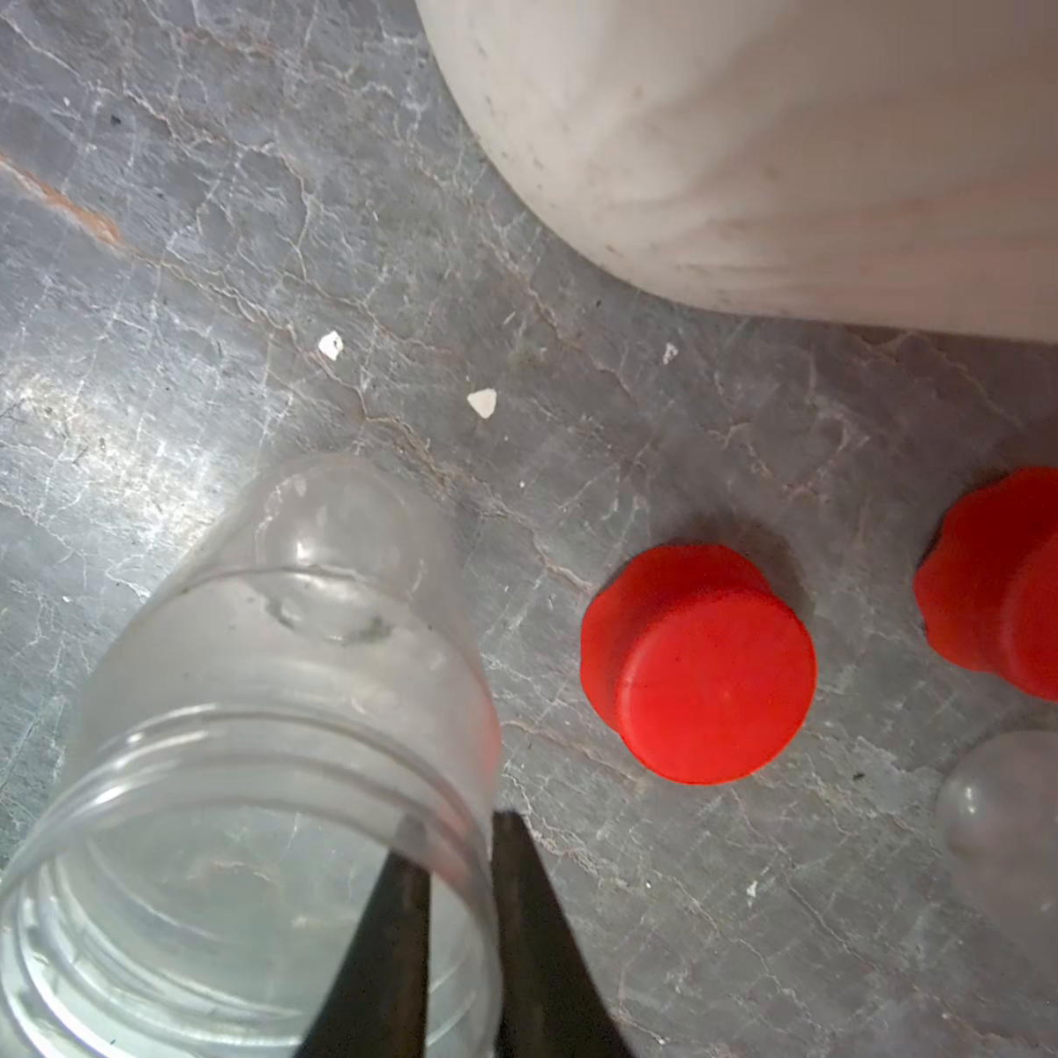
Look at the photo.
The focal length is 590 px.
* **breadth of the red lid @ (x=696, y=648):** 6.1 centimetres
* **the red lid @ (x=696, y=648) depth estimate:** 17.9 centimetres
